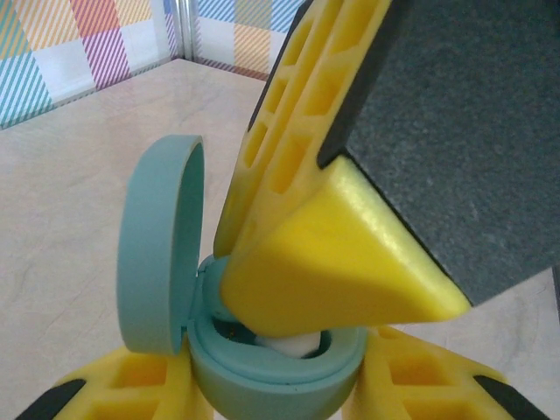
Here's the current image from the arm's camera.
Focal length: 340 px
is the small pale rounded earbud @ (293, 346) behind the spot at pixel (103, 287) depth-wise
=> No
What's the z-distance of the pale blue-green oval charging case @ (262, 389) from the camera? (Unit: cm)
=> 5.8 cm
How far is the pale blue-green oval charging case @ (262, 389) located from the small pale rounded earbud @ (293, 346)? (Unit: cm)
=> 0.9 cm
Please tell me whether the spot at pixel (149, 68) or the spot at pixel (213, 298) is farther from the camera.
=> The spot at pixel (149, 68)
